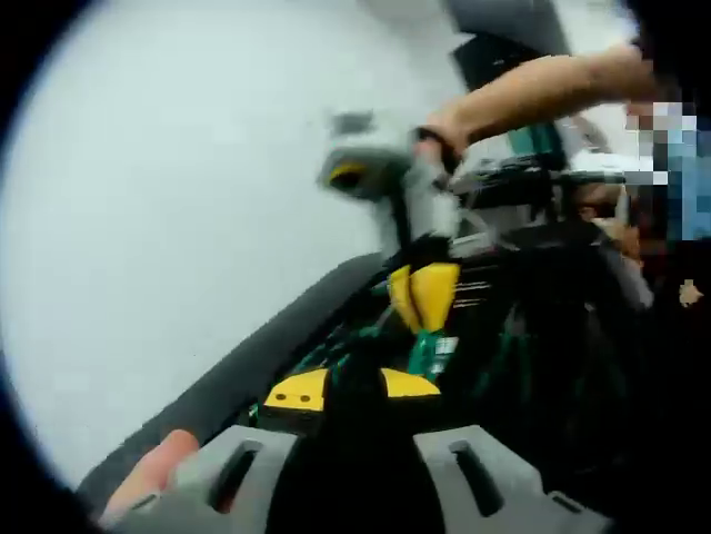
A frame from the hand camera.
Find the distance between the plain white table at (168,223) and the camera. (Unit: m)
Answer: ~0.371 metres
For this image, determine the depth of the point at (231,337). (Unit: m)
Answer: ~0.464 metres
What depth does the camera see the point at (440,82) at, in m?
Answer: ~1.404 metres
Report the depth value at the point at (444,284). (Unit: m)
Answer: ~0.160 metres
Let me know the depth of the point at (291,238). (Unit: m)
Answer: ~0.617 metres
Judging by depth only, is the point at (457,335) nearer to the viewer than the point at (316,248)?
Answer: yes
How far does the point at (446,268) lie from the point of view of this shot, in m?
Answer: ~0.161 metres
